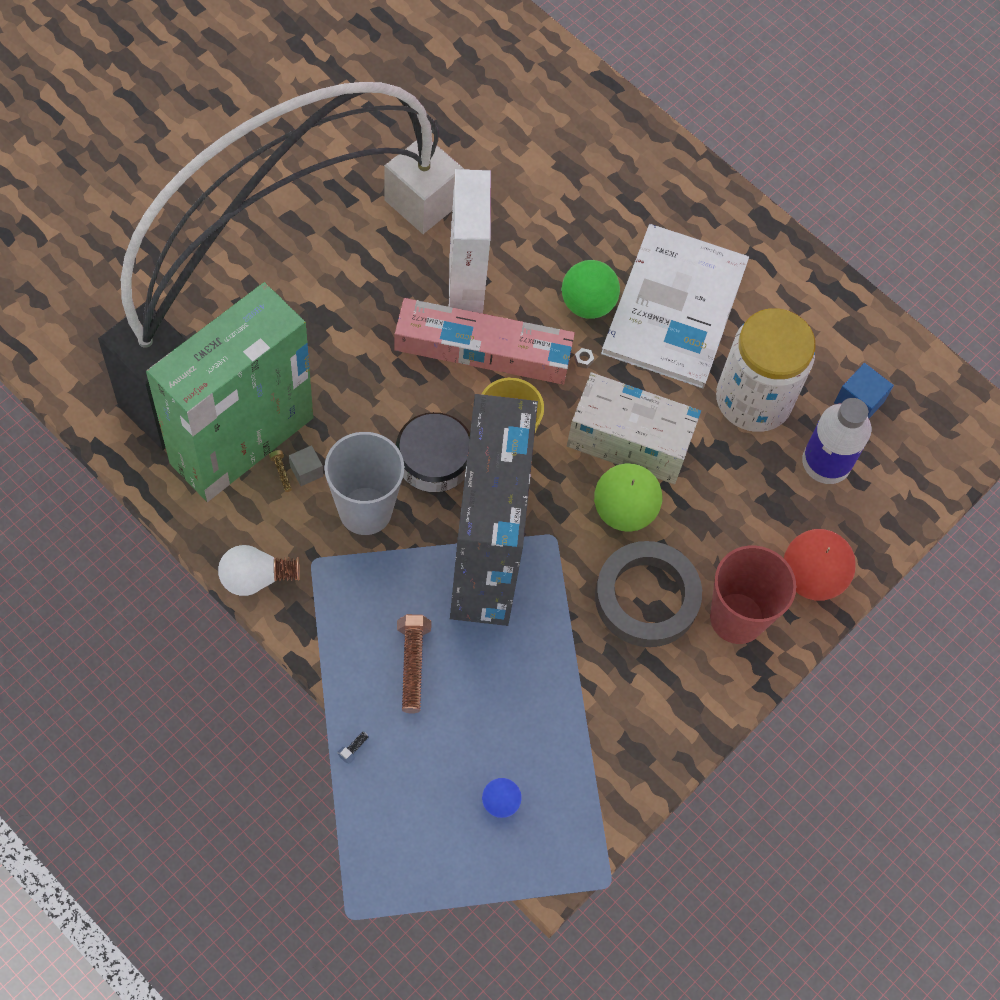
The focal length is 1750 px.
How far from the camera would you say the spot at pixel (491, 389) is (meters)? Digits only.
1.89
Does the spot at pixel (382, 45) or the box at (493, 509) sit farther from the camera?
spot at pixel (382, 45)
Camera-to-nut at (586, 354) range (meters)? Digits only.
2.00
How far does the camera sit from the spot at pixel (145, 536) (meters)? Digits only.
2.75
